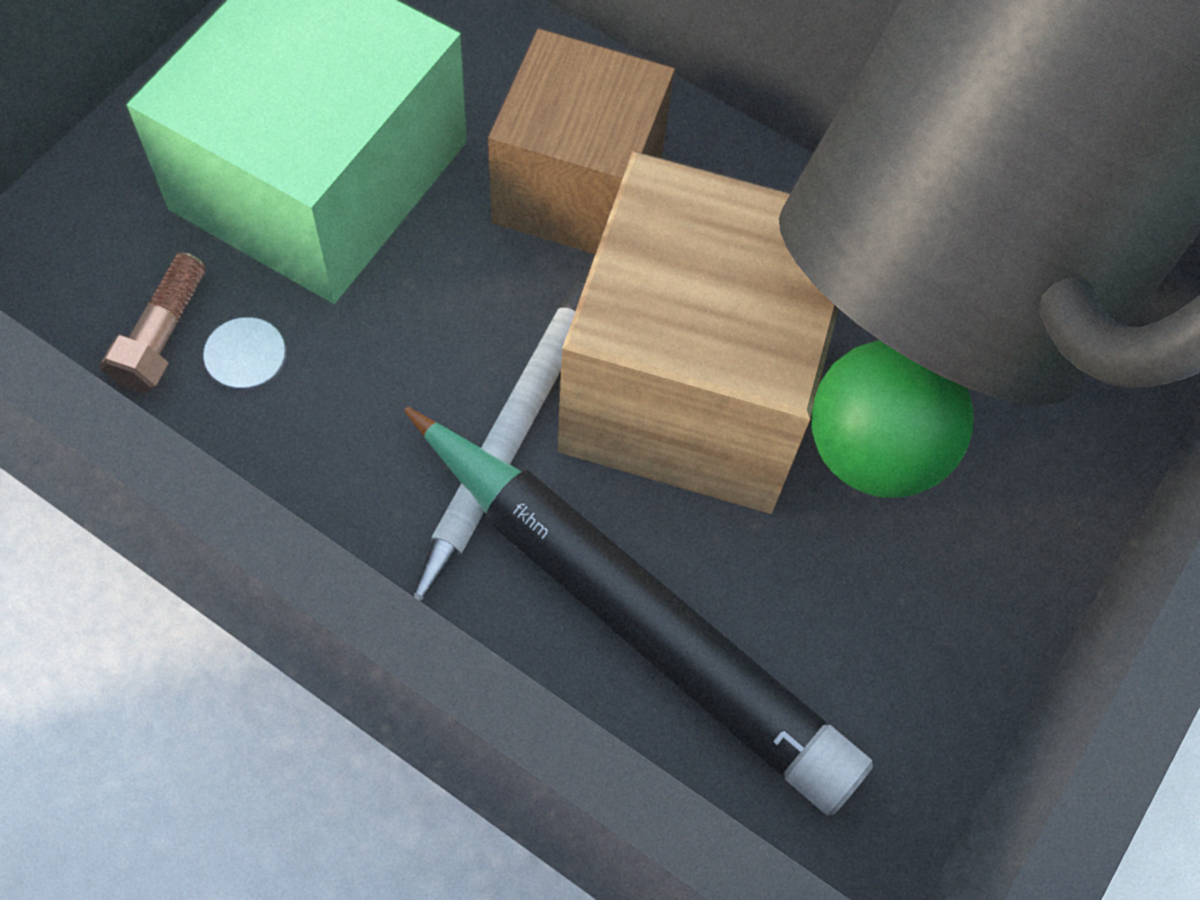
**Question:** I'd like the distance from the camera to the block seen at [305, 129]. No need to be exact.
**Answer:** 13 in

**Question:** how far away is the marker seen at [657, 623] from the bolt seen at [153, 328]
No need to be exact.
**Answer:** 5 in

**Question:** Does the camera see the spot at [1034, 377] at a greater distance than the bolt seen at [153, 328]?
**Answer:** nope

**Question:** More than 20 in between the camera and the cube seen at [694, 338]?
**Answer:** nope

**Question:** How far into the scene is the marker seen at [657, 623], counting from the camera? No need to be exact.
**Answer:** 12 in

